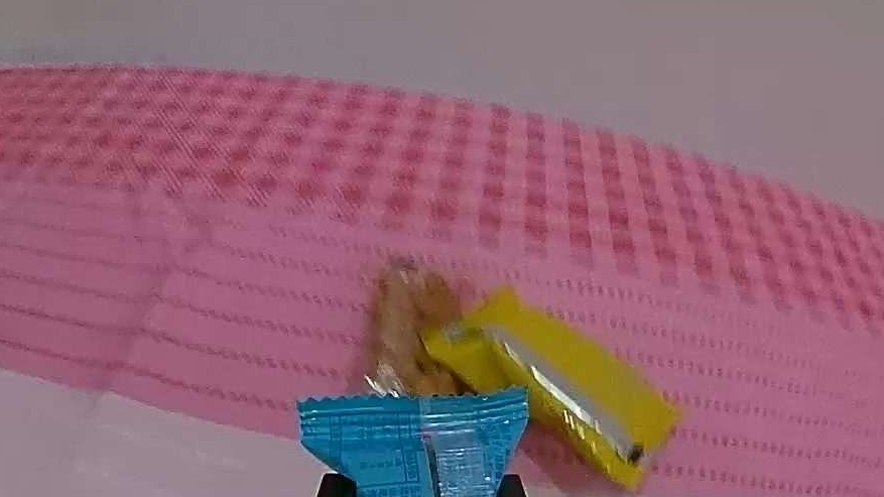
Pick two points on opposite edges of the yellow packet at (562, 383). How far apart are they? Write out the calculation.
Physical size ≈ 9.1 cm
Opposite edges: (464, 319), (659, 447)
Size in the image = √((659 − 464)² + (447 − 319)²) = 233 px
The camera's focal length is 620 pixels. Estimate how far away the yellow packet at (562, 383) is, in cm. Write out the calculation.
Distance = focal length × physical size ÷ size in the image = 620 × 9.1 ÷ 233 = 24.2 cm
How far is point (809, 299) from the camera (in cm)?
33.0
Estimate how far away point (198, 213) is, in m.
0.317
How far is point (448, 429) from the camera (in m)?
0.116
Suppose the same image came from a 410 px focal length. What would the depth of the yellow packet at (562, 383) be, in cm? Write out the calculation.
Distance = focal length × physical size ÷ size in the image = 410 × 9.1 ÷ 233 = 16.0 cm
